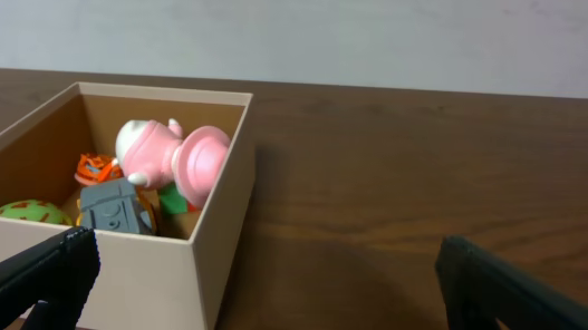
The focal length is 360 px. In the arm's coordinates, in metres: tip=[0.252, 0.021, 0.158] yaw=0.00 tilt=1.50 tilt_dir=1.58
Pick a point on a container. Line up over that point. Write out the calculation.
Container: at (218, 230)
Spot straight below the gripper: below the image
Gap right in the image ≈ -0.036 m
Gap up in the image ≈ 0.110 m
Image right, in the arm's axes = (cos(yaw), sin(yaw)) = (cos(0.00), sin(0.00)) = (1.000, 0.000)
Image up, in the arm's axes = (-sin(yaw), cos(yaw)) = (0.000, 1.000)
Move = gap right × image right + gap up × image up = -0.036 × (1.000, 0.000) + 0.110 × (0.000, 1.000) = (-0.036, 0.110) m
Target = tip + move = (0.252, 0.021) + (-0.036, 0.110) = (0.216, 0.131) m
Length of the move = √((-0.036)² + 0.110²) = 0.116 m
Lined up already (within 0.02 m)? 0.116 ≥ 0.02, so no
